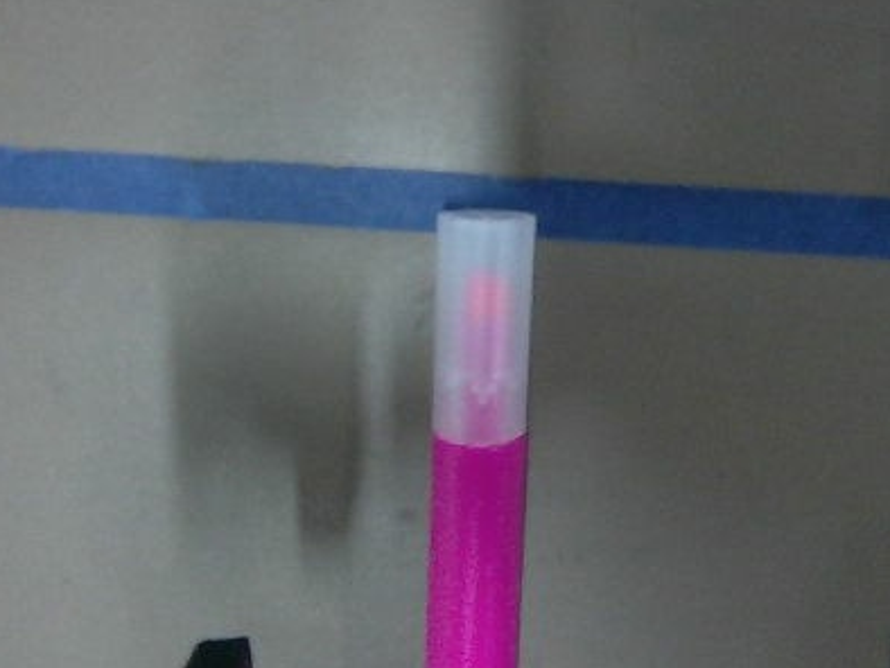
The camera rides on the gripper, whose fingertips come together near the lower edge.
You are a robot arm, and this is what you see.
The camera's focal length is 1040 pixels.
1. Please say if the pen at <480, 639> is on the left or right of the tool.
left
